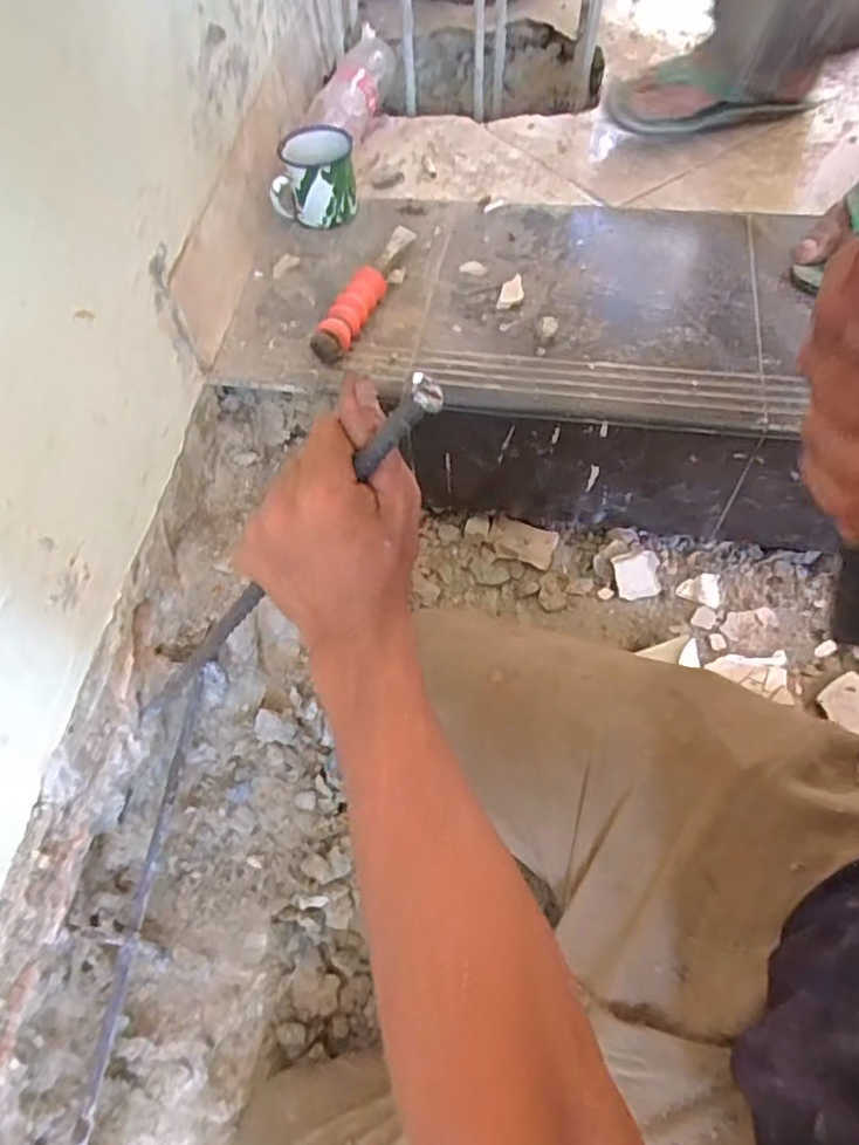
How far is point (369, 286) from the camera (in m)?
0.630
